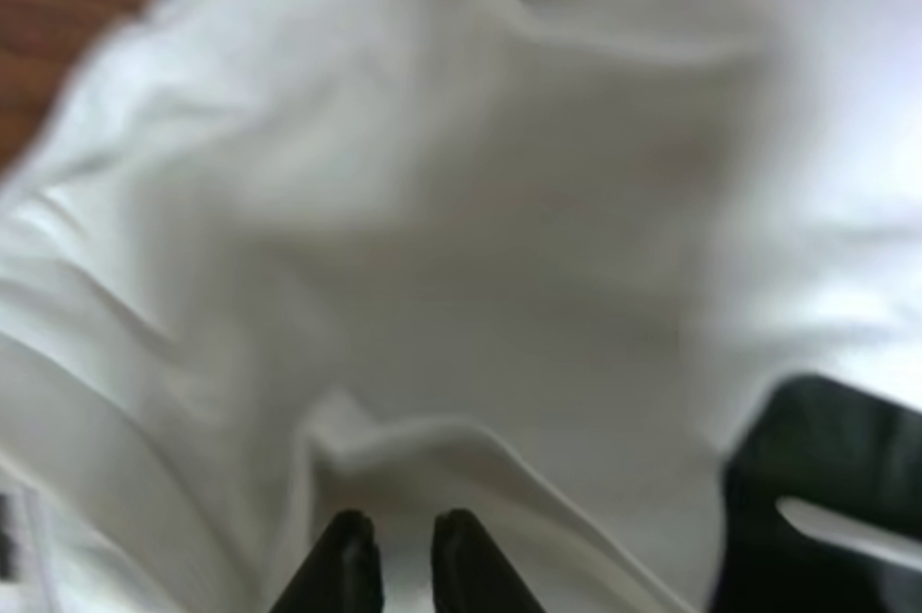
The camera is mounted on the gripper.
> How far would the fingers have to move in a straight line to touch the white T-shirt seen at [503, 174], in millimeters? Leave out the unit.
61
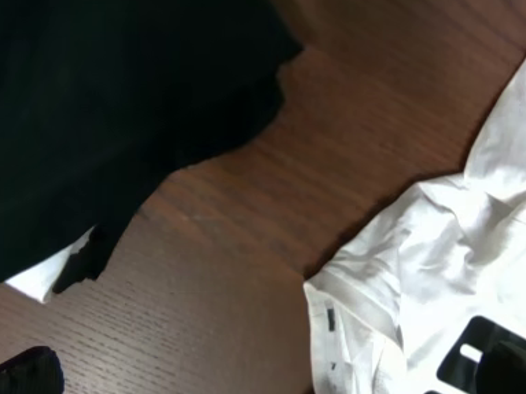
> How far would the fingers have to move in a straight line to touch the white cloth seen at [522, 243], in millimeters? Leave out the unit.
259
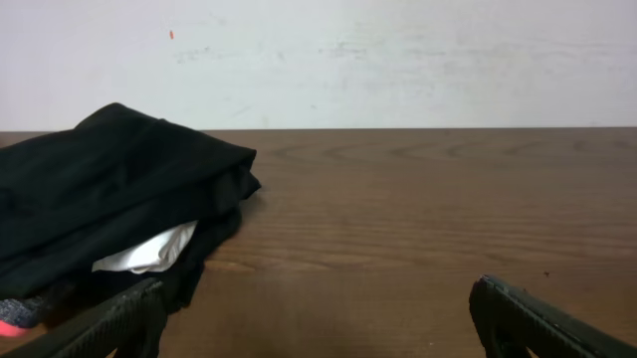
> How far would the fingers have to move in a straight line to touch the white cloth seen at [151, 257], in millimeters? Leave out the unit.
196
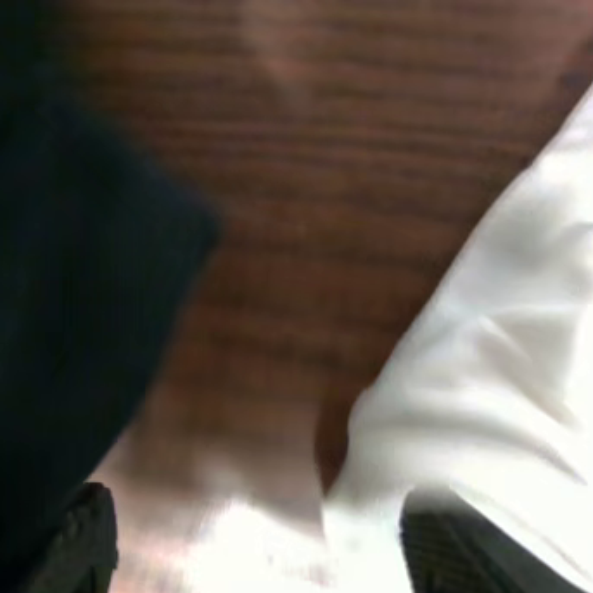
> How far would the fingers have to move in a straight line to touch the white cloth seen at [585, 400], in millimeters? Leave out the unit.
65
